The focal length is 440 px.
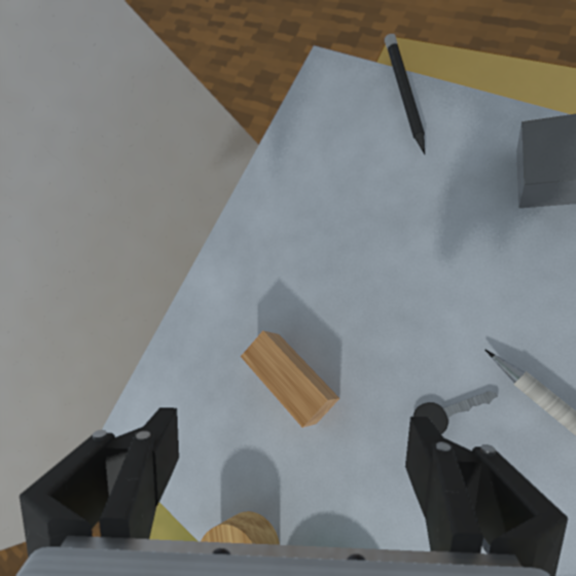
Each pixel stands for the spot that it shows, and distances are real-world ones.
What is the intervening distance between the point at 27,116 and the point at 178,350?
0.30 m

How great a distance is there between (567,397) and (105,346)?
59.4 centimetres

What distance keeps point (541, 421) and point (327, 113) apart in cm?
22.7

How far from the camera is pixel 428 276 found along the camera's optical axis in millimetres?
258

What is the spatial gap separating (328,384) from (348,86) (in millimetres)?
199

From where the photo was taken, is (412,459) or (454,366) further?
(454,366)

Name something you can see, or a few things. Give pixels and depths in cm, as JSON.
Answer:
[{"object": "key", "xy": [447, 411], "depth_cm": 23.8}, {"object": "pen", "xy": [405, 91], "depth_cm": 27.7}, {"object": "block", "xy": [289, 379], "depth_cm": 25.3}]

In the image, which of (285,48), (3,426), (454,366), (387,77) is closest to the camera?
(454,366)

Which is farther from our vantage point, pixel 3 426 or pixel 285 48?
pixel 285 48

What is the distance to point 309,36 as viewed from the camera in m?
1.29

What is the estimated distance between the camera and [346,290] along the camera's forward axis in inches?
10.84

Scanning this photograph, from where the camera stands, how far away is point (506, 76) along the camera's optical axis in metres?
0.27

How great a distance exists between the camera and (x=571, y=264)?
0.756 ft

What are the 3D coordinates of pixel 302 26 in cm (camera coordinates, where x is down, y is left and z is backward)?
(-77.1, -4.4, -130.5)

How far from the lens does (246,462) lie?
11.00 inches

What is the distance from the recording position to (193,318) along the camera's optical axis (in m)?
0.32

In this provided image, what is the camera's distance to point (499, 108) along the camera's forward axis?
0.26 metres

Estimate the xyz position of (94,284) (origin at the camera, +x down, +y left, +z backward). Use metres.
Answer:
(-0.005, 0.258, -0.588)
